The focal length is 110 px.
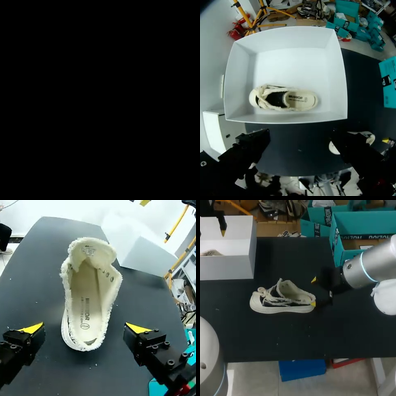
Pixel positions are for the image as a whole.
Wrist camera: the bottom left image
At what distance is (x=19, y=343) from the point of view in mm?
59

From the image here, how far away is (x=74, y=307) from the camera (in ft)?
0.702

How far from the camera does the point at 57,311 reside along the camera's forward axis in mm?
209

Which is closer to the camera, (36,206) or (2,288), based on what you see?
(2,288)

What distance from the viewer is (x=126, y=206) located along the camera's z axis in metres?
1.031

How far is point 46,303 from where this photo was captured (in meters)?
0.208

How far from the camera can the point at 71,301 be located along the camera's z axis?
0.163 metres

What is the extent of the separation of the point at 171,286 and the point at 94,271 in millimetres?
2357

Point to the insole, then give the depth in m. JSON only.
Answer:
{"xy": [86, 304], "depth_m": 0.225}

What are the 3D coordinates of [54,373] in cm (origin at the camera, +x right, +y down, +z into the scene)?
(-7.1, 13.8, 14.3)

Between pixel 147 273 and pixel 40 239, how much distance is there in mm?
464

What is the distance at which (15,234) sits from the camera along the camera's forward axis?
1.083m

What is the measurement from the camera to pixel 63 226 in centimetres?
41.9

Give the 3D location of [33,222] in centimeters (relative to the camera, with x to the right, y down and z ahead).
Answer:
(-91.6, -108.2, 104.3)

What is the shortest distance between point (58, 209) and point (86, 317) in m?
1.514

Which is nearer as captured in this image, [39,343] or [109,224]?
[39,343]

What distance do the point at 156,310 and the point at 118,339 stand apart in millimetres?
195

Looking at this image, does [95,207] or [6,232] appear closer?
[6,232]
